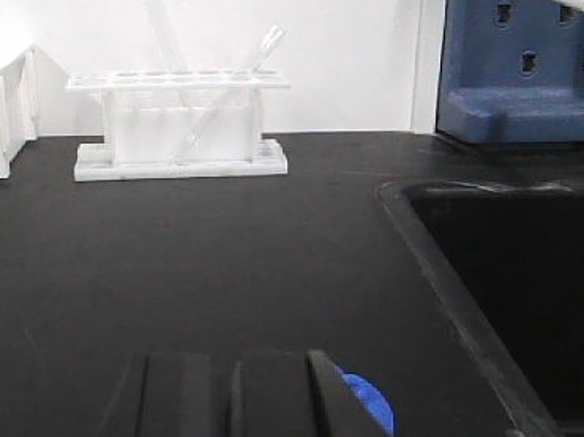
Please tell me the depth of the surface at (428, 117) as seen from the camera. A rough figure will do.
958 mm
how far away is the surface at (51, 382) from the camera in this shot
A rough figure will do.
445 mm
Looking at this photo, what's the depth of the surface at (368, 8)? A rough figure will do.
914 mm
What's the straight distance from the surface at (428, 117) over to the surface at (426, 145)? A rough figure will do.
66 mm
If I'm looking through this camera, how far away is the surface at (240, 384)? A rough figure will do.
102 mm
